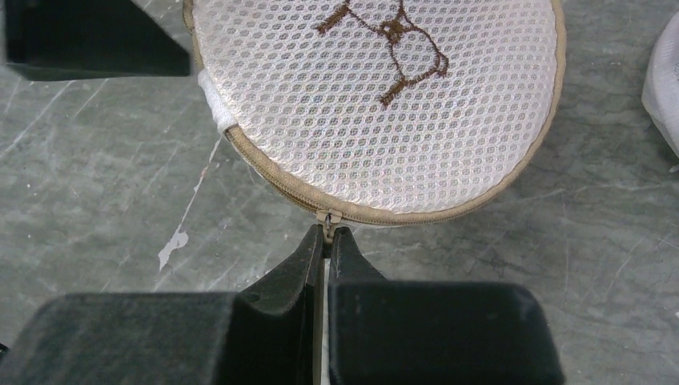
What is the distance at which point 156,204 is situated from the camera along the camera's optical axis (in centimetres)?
27.8

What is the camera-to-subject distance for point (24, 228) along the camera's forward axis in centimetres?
29.0

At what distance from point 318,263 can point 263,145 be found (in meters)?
0.05

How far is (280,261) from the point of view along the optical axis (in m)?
0.26

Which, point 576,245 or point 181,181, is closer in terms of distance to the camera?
point 576,245

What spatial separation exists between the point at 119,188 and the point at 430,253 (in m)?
0.26

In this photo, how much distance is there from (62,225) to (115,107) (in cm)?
10.8

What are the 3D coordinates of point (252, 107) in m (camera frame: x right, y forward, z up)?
(-0.034, 0.127, 0.030)

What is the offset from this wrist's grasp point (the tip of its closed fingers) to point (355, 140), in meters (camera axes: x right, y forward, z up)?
(0.009, -0.015, 0.038)

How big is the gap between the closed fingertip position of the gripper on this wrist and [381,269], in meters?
0.11

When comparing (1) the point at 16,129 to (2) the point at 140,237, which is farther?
(1) the point at 16,129

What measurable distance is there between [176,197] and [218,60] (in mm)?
183

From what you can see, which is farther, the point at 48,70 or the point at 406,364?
the point at 48,70

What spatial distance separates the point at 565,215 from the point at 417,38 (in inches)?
6.83

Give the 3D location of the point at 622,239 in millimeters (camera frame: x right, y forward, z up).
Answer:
(183, 227, -32)

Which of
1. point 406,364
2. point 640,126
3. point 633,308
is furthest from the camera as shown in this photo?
point 640,126

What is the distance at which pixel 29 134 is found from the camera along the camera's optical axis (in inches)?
12.16

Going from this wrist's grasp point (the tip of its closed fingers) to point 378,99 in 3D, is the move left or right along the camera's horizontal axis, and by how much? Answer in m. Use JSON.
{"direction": "right", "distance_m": 0.018}

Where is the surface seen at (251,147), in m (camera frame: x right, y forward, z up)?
(-0.035, 0.127, 0.016)

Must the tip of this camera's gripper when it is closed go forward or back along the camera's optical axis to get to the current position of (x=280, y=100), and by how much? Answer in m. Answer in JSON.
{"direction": "back", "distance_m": 0.020}

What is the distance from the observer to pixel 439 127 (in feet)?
0.47

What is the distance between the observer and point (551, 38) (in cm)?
14.9

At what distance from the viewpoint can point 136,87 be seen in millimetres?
303

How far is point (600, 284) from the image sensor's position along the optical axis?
22.4 cm

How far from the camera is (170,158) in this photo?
285 mm

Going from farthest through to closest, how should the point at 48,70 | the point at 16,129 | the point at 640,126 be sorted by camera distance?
the point at 16,129, the point at 640,126, the point at 48,70

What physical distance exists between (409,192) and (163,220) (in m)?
0.22
